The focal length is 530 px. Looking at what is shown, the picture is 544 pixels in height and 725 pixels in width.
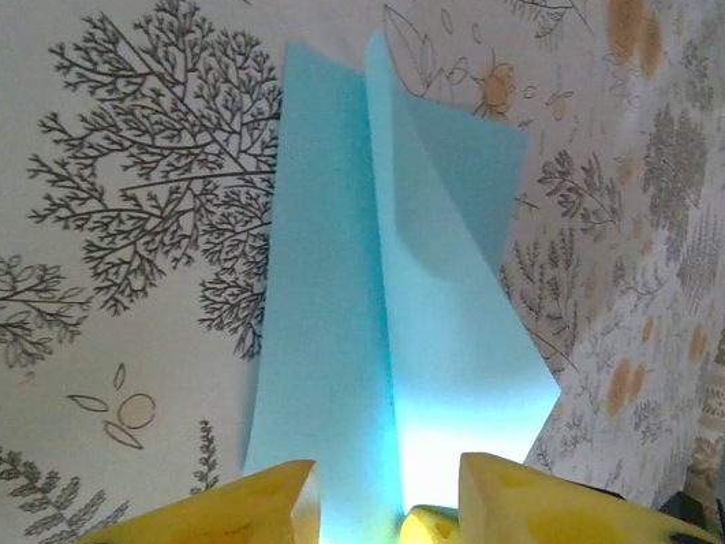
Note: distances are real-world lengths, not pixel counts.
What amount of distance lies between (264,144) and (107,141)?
0.108ft

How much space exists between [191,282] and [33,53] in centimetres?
4.7

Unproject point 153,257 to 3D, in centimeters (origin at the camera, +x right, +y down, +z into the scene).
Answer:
(-4.0, -0.3, 10.3)

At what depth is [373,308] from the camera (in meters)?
0.150

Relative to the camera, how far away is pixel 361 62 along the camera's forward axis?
0.133m

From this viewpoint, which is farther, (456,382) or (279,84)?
(456,382)

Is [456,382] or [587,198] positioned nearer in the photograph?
[456,382]

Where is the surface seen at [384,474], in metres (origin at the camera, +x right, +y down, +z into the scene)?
(0.007, 0.063, 0.163)

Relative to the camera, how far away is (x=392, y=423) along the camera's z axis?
0.163 metres

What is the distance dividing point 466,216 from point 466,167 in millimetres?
16

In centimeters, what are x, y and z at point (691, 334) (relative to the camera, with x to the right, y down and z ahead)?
(30.5, 5.7, 47.8)

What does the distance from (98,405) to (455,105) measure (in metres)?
0.126

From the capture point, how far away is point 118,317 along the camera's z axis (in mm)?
100

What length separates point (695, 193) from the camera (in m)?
0.398

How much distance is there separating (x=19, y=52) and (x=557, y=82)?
185 millimetres

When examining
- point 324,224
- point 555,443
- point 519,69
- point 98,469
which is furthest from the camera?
point 555,443

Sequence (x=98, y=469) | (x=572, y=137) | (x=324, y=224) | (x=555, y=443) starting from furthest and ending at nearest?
(x=555, y=443) > (x=572, y=137) > (x=324, y=224) > (x=98, y=469)

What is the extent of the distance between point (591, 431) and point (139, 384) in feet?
0.936

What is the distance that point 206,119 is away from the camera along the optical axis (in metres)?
0.106

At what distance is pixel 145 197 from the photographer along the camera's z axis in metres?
0.100

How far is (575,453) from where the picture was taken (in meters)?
0.298

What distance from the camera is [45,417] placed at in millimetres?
93

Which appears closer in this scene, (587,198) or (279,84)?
(279,84)
